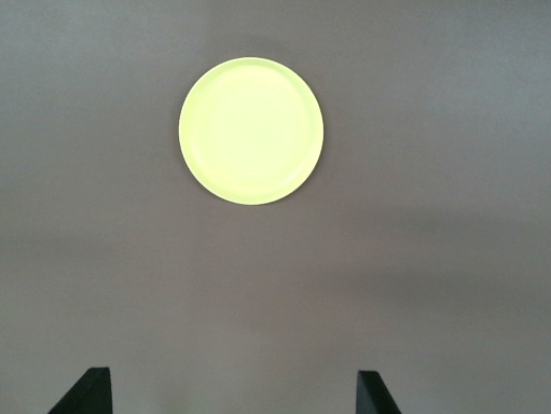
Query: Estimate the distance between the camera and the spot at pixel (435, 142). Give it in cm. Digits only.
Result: 56.1
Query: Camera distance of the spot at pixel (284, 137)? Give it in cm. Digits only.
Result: 55.5
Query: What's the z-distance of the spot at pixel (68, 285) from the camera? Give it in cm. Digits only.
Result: 60.2
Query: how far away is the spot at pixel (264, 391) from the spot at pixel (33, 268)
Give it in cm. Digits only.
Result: 39.9
